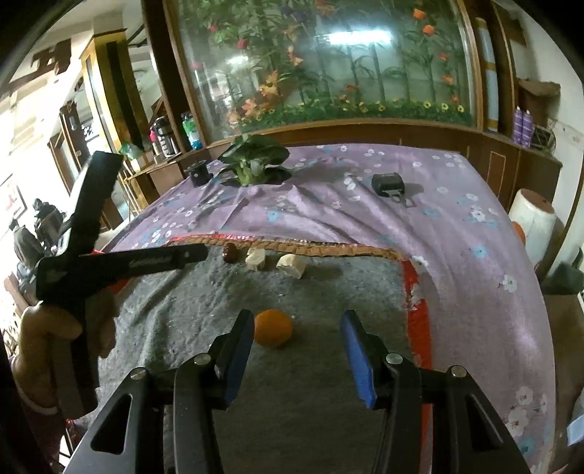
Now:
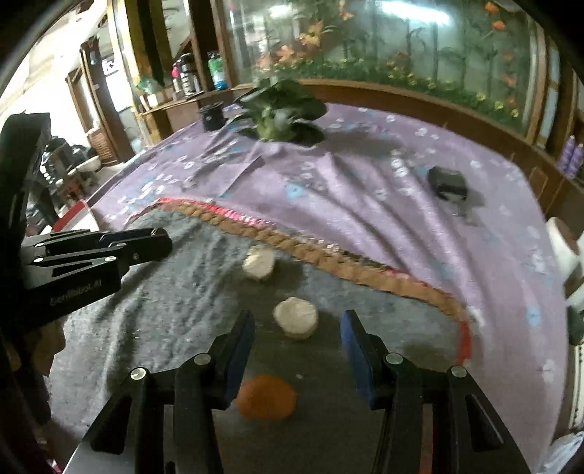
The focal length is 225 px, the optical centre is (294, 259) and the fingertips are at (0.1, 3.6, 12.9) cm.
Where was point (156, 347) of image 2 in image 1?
[187, 328]
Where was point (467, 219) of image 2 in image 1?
[407, 204]
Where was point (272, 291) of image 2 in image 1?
[267, 273]
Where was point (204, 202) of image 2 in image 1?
[209, 234]
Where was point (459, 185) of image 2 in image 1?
[395, 182]
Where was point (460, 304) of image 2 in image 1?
[404, 255]
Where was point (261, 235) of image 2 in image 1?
[254, 244]
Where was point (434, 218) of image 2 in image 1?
[378, 209]
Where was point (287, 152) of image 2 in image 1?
[264, 191]
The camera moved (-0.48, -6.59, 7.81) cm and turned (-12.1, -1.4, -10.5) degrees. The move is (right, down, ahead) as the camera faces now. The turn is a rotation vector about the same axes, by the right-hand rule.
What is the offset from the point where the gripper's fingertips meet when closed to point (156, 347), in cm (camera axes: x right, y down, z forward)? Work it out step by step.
Match in image 1: (187, 328)
Lens distortion: too large to triangulate
Estimated depth ≈ 14.7 cm
Right of the camera ≈ -11.2 cm
Down from the camera ≈ 7.2 cm
From the fingertips = (right, down, depth) - fingertips = (-11.2, 7.2, 14.7) - (0.1, 3.6, 12.9) = (-11.3, 3.6, 1.8) cm
Between the fingers? no
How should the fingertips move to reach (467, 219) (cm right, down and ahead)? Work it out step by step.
Match in image 1: (407, 204)
Lens distortion: too large to triangulate
Estimated depth ≈ 20.3 cm
Right of the camera ≈ 20.2 cm
Down from the camera ≈ -4.6 cm
From the fingertips = (right, down, depth) - fingertips = (20.2, -4.6, 20.3) - (0.1, 3.6, 12.9) = (20.1, -8.2, 7.4) cm
Between the fingers? no
